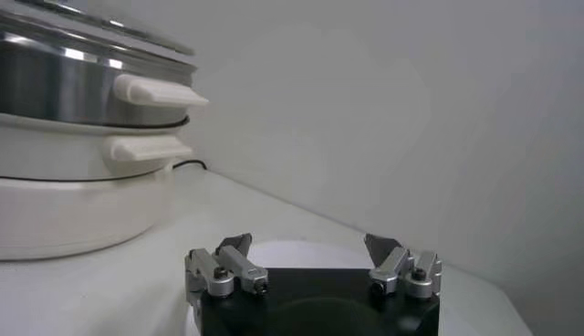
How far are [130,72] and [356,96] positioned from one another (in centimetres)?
39.8

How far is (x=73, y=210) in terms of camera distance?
0.944 ft

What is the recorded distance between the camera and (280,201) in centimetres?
64.1

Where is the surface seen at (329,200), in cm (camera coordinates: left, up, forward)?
(-7.1, -6.4, 61.7)

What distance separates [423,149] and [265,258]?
13.85 inches

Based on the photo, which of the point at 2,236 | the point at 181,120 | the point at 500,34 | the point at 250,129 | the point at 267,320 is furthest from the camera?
the point at 250,129

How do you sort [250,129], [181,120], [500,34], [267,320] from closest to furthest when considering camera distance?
[267,320] → [181,120] → [500,34] → [250,129]

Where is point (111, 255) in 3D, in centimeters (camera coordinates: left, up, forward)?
(20.9, -9.7, 33.7)

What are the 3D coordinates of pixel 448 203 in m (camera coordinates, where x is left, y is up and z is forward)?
(-0.279, -0.062, 0.542)

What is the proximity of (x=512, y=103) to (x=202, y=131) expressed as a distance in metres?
0.607

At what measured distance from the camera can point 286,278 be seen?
157 millimetres

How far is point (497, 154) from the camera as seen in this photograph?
0.504 meters

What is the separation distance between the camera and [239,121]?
2.147 feet

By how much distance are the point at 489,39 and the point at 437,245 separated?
36.6cm

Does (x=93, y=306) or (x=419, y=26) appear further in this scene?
(x=419, y=26)

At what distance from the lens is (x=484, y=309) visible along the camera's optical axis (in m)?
0.451

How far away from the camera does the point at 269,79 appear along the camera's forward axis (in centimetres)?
61.8

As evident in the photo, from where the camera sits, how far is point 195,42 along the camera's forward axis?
0.658 metres

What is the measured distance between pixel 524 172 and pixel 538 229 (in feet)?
0.335

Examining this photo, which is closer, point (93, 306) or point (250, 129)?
point (93, 306)

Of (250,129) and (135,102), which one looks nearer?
(135,102)

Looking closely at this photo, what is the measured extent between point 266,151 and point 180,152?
1.044 ft

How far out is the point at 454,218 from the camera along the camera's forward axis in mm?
543
